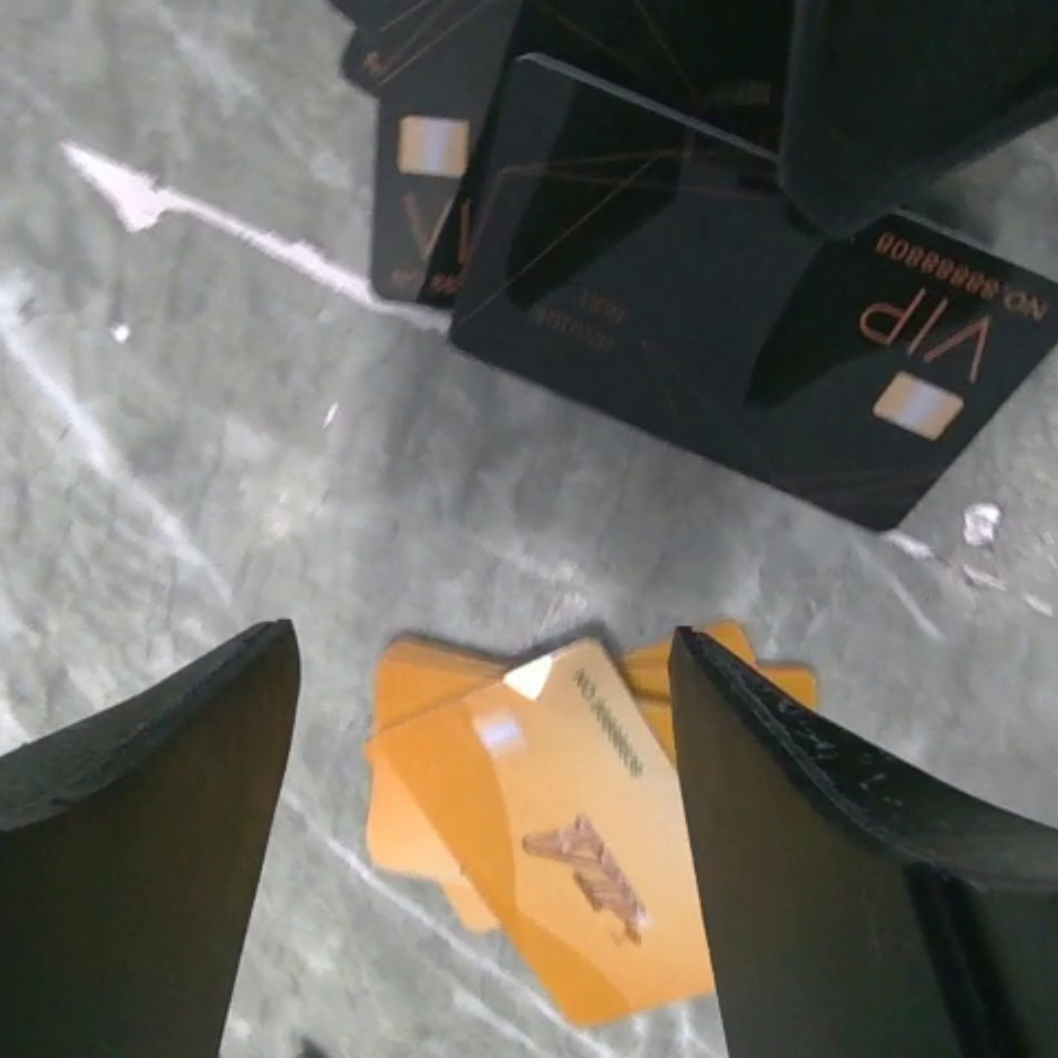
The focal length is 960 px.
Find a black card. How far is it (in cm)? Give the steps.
Position in the image: (816, 358)
Edges: (477, 191), (990, 414)
Size in the image = sqrt((990 - 477)**2 + (414 - 191)**2) = 559 px
True size ~ 8.8 cm
Depth = focal length * true size / size in the image = 960 * 8.8 / 559 = 15.1 cm
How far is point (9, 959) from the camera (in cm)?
6.7
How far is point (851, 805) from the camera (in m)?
0.080
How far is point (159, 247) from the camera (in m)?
0.176
